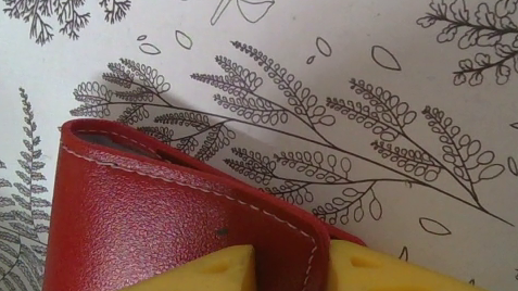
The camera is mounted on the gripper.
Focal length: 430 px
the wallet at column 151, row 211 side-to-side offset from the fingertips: left by 3.1 cm
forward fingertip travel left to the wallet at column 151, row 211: 0.6 cm
